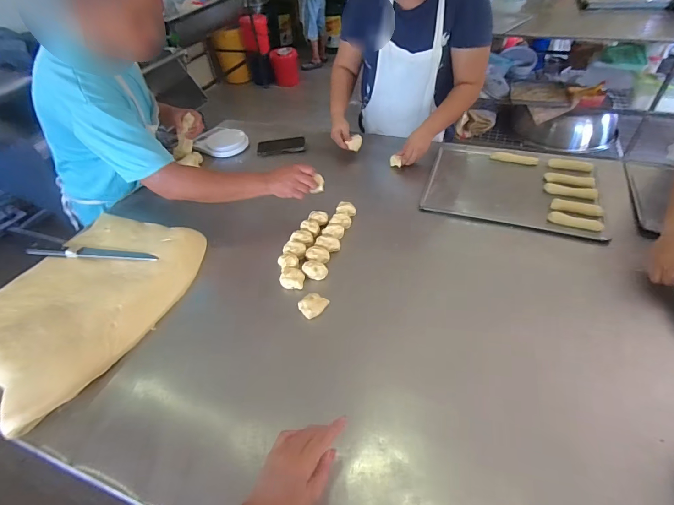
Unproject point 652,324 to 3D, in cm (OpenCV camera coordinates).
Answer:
(60.8, 13.8, 67.2)

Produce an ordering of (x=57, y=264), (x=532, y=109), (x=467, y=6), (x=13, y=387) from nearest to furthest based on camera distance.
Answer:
(x=13, y=387)
(x=57, y=264)
(x=467, y=6)
(x=532, y=109)

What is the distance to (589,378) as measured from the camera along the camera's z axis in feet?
1.998

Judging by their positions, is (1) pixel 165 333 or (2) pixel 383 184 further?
(2) pixel 383 184

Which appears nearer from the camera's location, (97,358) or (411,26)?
(97,358)

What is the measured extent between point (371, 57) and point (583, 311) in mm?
928

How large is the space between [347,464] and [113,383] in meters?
0.469

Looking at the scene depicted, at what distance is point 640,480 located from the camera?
50.5 cm

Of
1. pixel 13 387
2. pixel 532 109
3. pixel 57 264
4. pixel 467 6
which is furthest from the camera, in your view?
pixel 532 109

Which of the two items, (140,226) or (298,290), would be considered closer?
(298,290)

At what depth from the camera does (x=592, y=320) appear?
0.693 meters

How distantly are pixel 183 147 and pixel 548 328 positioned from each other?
112.7cm

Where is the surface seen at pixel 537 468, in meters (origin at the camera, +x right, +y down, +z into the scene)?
(0.315, 0.339, 0.551)

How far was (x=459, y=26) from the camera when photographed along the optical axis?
1028 millimetres

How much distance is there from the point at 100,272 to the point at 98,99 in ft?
1.288

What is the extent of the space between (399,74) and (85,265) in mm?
1038

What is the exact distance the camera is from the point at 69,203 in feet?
3.649

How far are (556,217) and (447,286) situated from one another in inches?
14.67

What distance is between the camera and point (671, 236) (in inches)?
29.15

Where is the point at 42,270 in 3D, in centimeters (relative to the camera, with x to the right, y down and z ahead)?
(-68.2, 4.1, 82.2)

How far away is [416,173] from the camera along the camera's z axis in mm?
1086

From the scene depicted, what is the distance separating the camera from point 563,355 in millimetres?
648

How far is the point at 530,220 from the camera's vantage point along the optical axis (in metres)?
0.911
